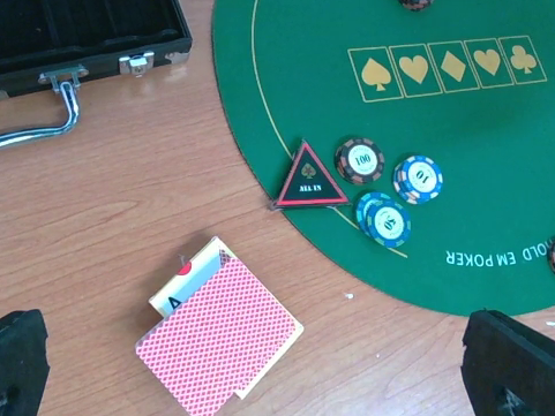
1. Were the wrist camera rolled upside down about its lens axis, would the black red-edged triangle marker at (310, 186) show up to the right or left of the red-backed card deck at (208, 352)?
Left
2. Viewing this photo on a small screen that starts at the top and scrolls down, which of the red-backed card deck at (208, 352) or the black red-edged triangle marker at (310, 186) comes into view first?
The black red-edged triangle marker
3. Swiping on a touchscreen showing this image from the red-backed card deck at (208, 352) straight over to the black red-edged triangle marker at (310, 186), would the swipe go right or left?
Right
